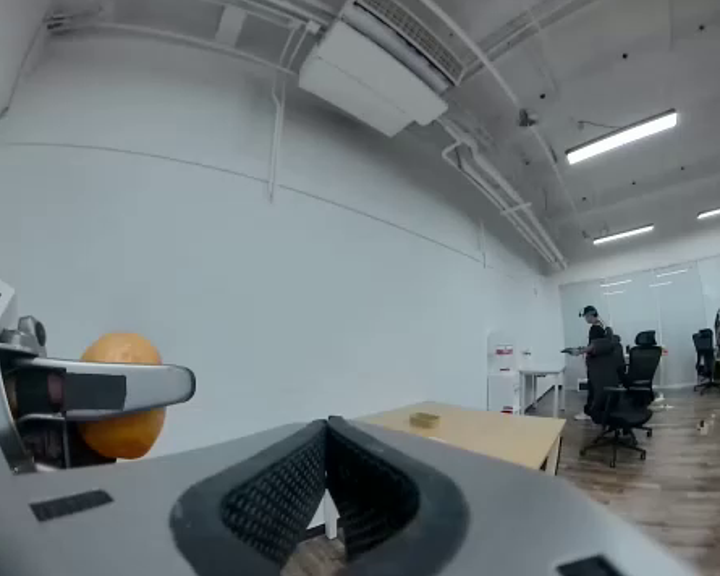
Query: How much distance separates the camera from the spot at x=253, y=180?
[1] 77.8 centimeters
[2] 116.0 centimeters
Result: 2
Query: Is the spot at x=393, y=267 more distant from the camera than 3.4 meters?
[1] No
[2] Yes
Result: 1
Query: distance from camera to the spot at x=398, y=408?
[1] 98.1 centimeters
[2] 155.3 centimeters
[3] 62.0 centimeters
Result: 2
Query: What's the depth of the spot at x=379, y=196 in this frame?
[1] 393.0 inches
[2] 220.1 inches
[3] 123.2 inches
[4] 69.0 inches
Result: 4
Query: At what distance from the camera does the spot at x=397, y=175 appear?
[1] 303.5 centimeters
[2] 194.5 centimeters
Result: 2
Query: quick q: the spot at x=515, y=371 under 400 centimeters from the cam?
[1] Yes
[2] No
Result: 1
